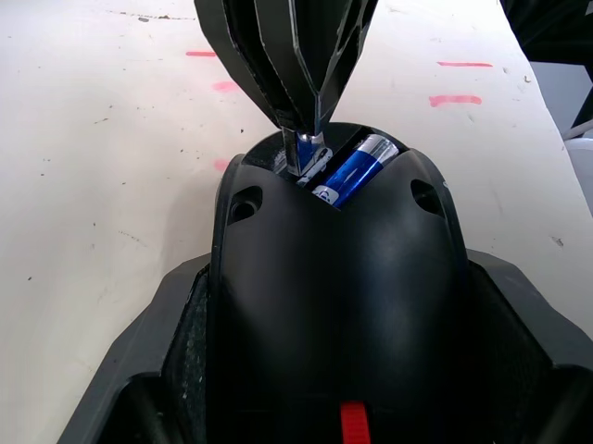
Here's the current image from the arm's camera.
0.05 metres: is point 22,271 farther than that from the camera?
Yes
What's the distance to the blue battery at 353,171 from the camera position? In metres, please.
Approximately 0.090 metres
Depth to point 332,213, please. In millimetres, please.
Approximately 83 millimetres
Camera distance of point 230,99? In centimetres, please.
Approximately 12.9 centimetres
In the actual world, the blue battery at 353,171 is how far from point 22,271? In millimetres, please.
Approximately 91 millimetres
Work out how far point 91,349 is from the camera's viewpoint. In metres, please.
Approximately 0.088 metres
